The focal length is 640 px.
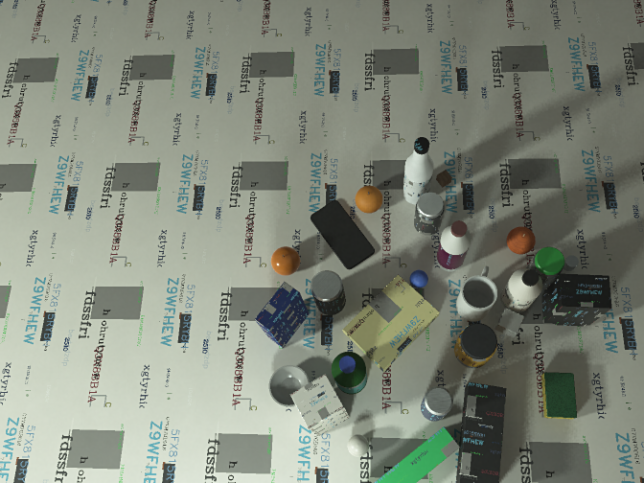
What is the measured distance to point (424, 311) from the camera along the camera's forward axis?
1352mm

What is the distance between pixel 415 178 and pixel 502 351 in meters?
0.404

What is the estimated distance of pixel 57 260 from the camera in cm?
150.5

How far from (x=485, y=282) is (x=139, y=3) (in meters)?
1.188

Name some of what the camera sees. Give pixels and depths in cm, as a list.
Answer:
- bottle (453, 246): 128.1 cm
- jar (475, 345): 124.7 cm

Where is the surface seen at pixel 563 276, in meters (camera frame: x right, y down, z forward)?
(0.464, 0.067, 1.230)

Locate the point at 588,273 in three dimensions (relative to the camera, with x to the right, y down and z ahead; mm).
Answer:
(575, 69, 1383)

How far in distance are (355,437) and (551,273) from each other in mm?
506

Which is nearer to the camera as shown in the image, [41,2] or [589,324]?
[589,324]

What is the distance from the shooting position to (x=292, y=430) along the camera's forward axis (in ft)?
4.343

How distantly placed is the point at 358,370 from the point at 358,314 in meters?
0.172

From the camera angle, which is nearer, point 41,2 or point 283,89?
point 283,89

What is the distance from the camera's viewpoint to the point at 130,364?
1.402 meters

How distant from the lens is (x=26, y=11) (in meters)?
1.775

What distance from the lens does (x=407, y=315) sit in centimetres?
135.3

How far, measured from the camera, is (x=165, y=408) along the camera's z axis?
1363mm

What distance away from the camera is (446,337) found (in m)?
1.362
